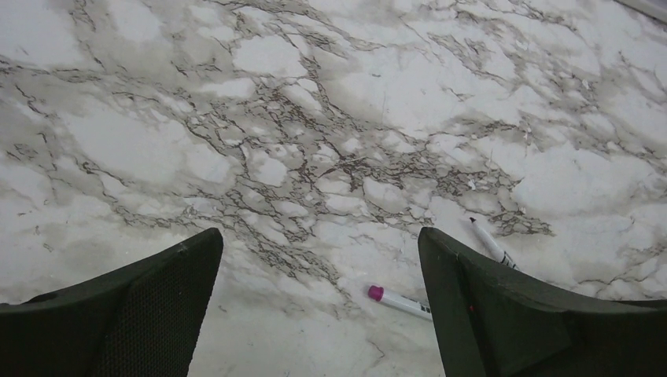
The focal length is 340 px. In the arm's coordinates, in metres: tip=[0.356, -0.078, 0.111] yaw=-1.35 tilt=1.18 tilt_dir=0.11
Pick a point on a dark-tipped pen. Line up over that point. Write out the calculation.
Dark-tipped pen: at (491, 243)
Where the gripper would land: (288, 257)
Gap right in the picture: about 0.171 m
Gap up in the picture: about 0.016 m
Picture right, in the arm's axes = (cos(yaw), sin(yaw)) = (cos(-1.35), sin(-1.35)) = (0.219, -0.976)
Picture up, in the arm's axes = (-sin(yaw), cos(yaw)) = (0.976, 0.219)
Move = gap right * picture right + gap up * picture up = 0.171 * (0.219, -0.976) + 0.016 * (0.976, 0.219) = (0.053, -0.163) m
New position = tip + move = (0.356, -0.078) + (0.053, -0.163) = (0.409, -0.241) m
Distance to move = sqrt(0.053^2 + (-0.163)^2) = 0.171 m
Lined up before moving (within 0.02 m)? 0.171 >= 0.02, so no
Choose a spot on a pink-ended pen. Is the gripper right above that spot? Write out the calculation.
Pink-ended pen: at (397, 300)
Where the gripper would land: (288, 257)
Gap right in the picture: about 0.078 m
Gap up in the picture: about -0.029 m
Picture right, in the arm's axes = (cos(yaw), sin(yaw)) = (cos(-1.35), sin(-1.35)) = (0.219, -0.976)
Picture up, in the arm's axes = (-sin(yaw), cos(yaw)) = (0.976, 0.219)
Move = gap right * picture right + gap up * picture up = 0.078 * (0.219, -0.976) + (-0.029) * (0.976, 0.219) = (-0.011, -0.082) m
New position = tip + move = (0.356, -0.078) + (-0.011, -0.082) = (0.345, -0.160) m
Distance to move = sqrt((-0.011)^2 + (-0.082)^2) = 0.083 m
Lined up (within 0.02 m)? 0.083 >= 0.02, so no
